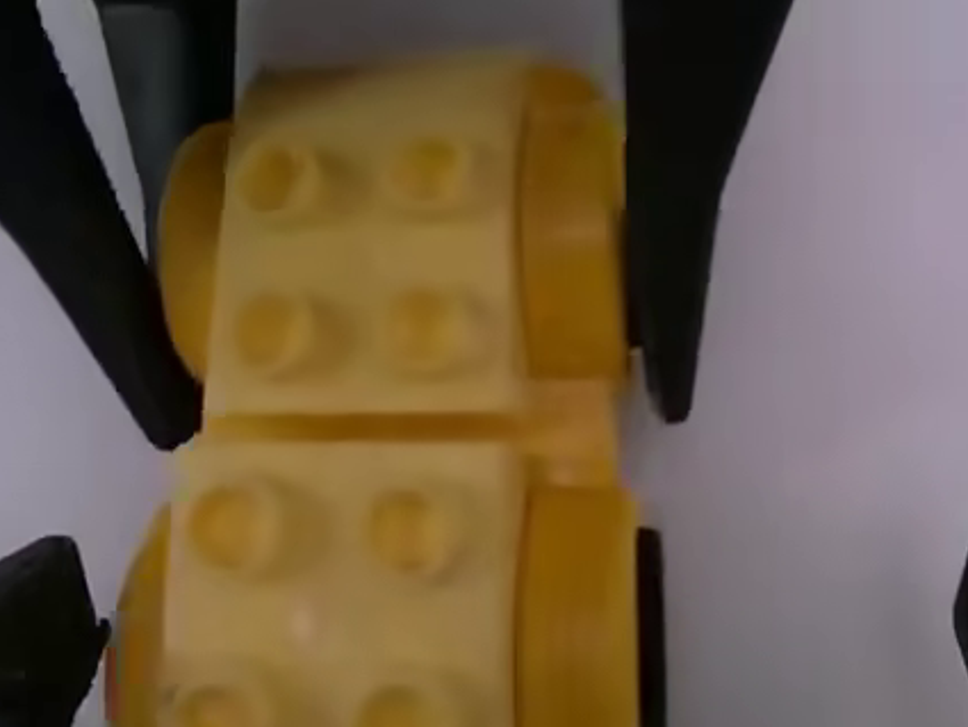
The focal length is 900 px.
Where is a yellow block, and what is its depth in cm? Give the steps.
Location: (579, 616)
Edge pixels: (517, 641), (636, 639)
Size in pixels = sqrt((636 - 517)**2 + (641 - 639)**2) = 119 px
Actual size ~ 1.1 cm
Distance from the camera = focal length * actual size / size in pixels = 900 * 1.1 / 119 = 8.3 cm
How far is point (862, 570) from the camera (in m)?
0.12
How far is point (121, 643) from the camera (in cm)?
8.9
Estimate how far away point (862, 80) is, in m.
0.14
